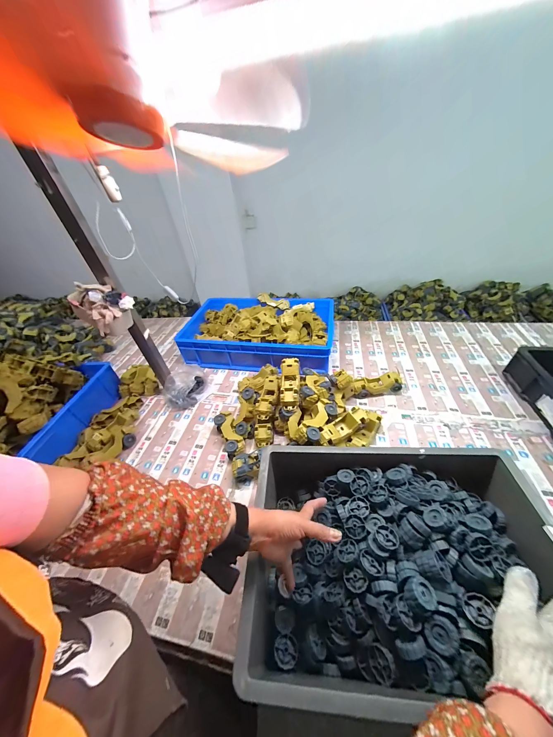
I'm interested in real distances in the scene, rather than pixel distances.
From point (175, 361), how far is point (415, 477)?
1.04m

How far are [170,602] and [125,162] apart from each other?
36.05 inches

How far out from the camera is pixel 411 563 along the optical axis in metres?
0.40

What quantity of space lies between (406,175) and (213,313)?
141.9cm

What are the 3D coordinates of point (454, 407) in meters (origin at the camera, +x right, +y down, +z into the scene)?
(0.591, 0.131, 0.790)

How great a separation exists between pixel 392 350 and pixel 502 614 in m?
0.88

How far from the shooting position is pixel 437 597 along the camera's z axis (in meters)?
0.36

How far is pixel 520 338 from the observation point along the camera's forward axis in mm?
1024

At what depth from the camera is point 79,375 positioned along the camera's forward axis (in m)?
0.87

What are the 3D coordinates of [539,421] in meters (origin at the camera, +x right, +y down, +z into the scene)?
(0.797, 0.159, 0.721)

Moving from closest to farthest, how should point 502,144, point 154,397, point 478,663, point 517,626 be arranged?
point 517,626, point 478,663, point 154,397, point 502,144

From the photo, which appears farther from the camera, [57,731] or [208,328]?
[208,328]

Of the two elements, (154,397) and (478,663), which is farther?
(154,397)

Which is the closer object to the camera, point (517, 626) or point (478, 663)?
point (517, 626)

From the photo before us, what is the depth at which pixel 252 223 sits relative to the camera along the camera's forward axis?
2150mm

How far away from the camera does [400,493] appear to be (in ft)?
1.55

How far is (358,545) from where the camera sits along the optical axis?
1.407ft

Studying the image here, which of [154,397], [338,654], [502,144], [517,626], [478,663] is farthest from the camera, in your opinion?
[502,144]

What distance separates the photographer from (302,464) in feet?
1.98

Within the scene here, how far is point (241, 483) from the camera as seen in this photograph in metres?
0.67

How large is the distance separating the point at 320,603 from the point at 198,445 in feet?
1.70

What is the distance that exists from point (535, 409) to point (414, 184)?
146.3 centimetres

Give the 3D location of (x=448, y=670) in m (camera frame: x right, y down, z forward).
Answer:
(0.230, 0.405, 0.319)
